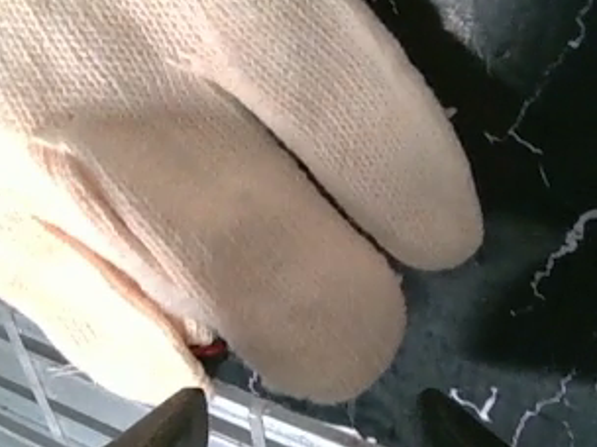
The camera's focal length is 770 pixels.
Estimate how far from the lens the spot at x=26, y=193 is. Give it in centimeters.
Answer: Approximately 13.5 centimeters
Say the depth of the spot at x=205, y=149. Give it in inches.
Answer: Approximately 5.1 inches
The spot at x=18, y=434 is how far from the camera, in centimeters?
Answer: Approximately 28.7 centimeters
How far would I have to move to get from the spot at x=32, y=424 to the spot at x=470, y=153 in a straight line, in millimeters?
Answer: Approximately 214 millimeters
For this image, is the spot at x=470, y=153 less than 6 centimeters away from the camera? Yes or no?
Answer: No
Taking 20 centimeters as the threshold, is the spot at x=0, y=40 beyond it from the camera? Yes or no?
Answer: No
